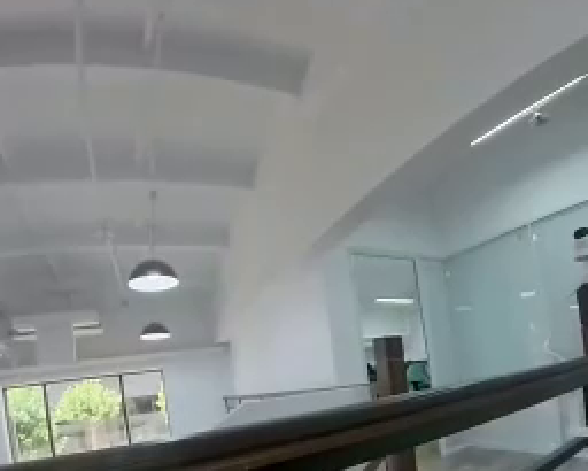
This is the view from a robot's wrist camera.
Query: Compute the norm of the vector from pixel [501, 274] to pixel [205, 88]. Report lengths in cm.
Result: about 335.7 centimeters
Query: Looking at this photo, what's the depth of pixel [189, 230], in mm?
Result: about 5348 millimeters
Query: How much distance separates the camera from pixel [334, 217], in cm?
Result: about 261.7 centimeters
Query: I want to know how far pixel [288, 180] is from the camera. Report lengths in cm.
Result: about 348.6 centimeters
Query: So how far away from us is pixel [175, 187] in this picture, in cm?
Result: about 427.5 centimeters
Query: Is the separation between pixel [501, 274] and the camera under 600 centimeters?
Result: yes
